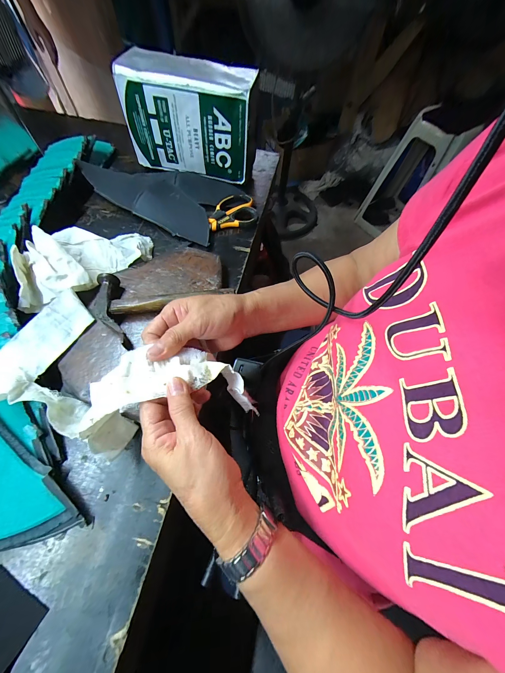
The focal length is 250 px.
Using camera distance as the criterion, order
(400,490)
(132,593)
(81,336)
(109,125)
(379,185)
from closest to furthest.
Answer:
(400,490)
(132,593)
(81,336)
(109,125)
(379,185)

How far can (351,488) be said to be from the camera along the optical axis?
0.177 metres

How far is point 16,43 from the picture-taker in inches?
43.56

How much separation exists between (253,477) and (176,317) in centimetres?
22.2

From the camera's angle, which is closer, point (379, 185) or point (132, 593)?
point (132, 593)

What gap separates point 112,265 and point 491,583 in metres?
0.486

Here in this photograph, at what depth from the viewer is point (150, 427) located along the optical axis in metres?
0.216

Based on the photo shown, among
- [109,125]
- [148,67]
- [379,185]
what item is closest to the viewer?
[148,67]

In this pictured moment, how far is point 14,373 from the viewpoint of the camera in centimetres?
28.5

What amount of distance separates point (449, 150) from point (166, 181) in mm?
1264

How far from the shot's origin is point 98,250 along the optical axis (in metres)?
0.389

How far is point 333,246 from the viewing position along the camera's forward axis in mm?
1479

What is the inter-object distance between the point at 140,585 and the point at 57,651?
0.074 metres

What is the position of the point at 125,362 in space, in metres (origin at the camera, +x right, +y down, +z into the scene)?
(-0.121, 0.025, 0.241)

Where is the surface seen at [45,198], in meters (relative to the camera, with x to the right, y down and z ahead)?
(-0.341, -0.227, 0.416)

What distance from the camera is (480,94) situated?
1232 mm

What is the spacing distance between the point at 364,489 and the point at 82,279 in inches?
15.82

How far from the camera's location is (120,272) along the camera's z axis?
0.397 meters

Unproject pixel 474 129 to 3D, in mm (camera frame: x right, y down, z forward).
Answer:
(923, -861, 1049)

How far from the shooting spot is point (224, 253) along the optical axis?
1.454 feet

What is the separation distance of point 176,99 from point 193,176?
0.122m

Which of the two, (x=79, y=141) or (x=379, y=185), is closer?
(x=79, y=141)

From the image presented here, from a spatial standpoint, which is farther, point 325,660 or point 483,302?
point 325,660
